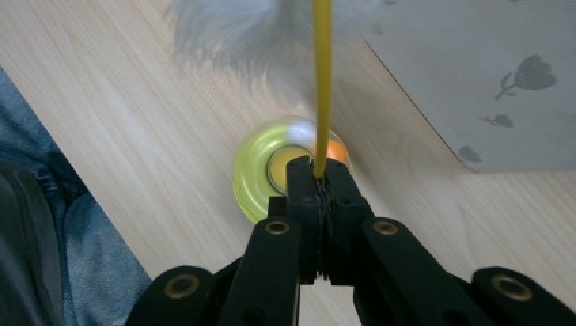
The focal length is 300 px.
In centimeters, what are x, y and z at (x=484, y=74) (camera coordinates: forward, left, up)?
(17.7, -11.9, 5.4)

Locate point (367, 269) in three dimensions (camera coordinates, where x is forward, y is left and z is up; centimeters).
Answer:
(7.1, -1.9, -2.6)

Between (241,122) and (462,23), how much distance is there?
0.586 feet

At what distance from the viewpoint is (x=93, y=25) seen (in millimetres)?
273

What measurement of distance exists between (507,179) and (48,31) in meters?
0.443

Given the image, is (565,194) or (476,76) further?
(565,194)

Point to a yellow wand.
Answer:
[322, 82]

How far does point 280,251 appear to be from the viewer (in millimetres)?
65

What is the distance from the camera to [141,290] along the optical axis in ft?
0.915

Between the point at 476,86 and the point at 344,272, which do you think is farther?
the point at 476,86

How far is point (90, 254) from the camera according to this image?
0.281 m

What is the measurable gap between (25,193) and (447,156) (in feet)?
1.272

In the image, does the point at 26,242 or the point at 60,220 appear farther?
the point at 60,220

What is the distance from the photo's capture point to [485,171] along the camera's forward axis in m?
0.247

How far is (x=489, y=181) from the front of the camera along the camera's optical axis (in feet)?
0.870

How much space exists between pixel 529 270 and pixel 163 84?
36.8cm

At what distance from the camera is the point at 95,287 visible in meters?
0.271

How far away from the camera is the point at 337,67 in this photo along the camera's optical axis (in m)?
0.271
